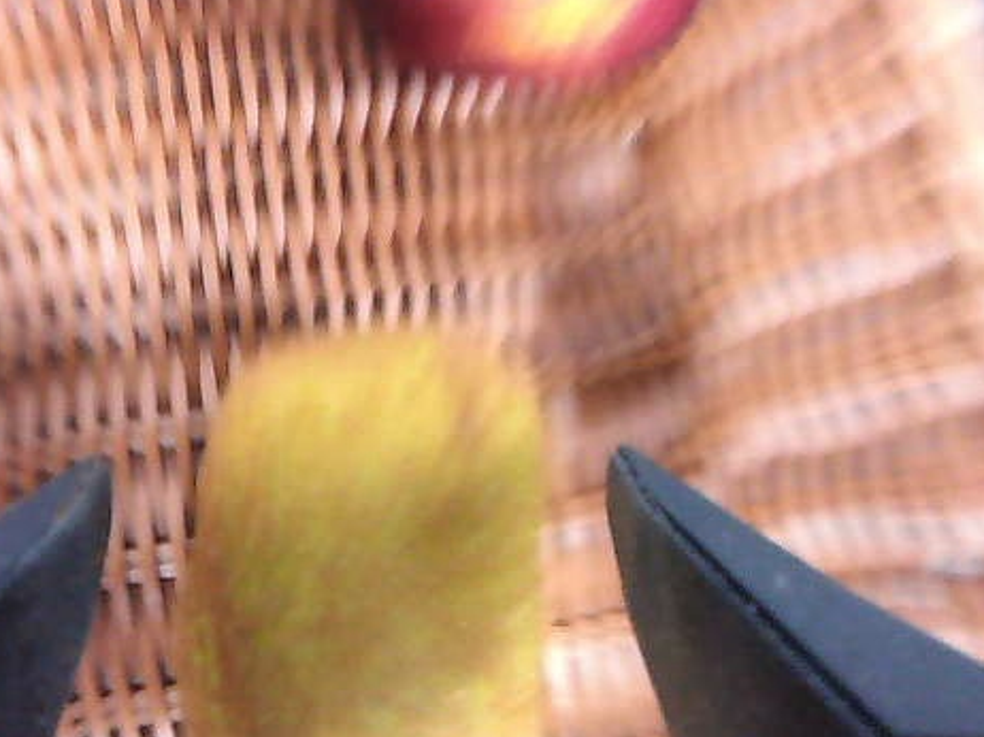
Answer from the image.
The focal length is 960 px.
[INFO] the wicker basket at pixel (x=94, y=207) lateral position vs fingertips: left 5.2 centimeters
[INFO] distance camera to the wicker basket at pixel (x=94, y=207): 18.2 centimeters
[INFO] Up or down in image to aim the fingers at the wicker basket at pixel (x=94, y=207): up
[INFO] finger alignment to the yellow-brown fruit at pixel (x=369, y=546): left 0.0 centimeters, down 0.9 centimeters
